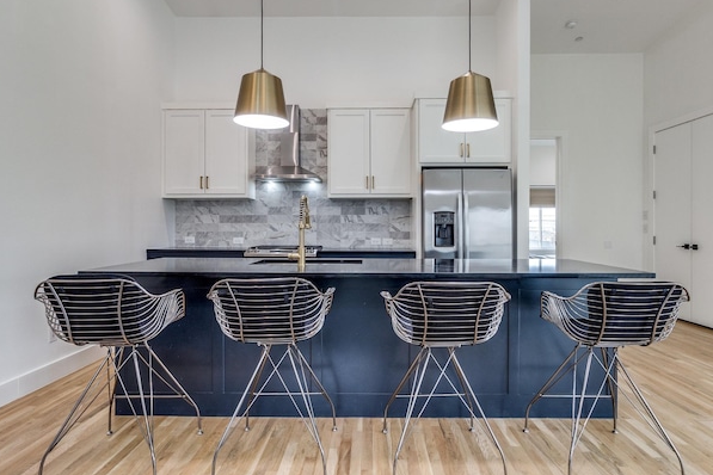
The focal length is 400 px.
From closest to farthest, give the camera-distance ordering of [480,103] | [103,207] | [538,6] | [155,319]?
[155,319], [480,103], [103,207], [538,6]

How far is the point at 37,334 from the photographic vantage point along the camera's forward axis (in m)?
2.74

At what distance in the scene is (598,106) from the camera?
5151 mm

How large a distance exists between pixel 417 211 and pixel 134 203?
274 cm

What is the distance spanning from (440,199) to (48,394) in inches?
131

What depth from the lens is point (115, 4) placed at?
3511 mm

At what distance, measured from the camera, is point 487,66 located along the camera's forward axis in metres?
4.47

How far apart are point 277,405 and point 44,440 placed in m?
1.20

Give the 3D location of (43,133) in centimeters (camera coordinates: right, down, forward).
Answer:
(-217, -72, 277)

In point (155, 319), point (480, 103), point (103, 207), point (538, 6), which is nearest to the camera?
point (155, 319)

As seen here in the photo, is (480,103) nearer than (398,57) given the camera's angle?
Yes

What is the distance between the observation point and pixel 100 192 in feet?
10.9

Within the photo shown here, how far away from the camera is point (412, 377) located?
2274mm

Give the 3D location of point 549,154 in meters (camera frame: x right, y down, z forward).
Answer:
(3.73, -1.60, 7.62)

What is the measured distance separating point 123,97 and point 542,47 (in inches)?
188

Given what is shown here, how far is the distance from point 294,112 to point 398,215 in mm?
1624

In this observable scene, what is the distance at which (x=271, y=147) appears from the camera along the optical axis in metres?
4.59

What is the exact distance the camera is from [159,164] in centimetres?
426

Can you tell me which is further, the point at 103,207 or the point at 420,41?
the point at 420,41

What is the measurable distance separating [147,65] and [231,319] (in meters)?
3.46

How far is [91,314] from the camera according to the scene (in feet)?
5.75

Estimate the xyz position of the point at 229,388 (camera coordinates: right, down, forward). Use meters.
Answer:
(-0.73, 0.87, 2.29)

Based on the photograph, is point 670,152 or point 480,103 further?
point 670,152
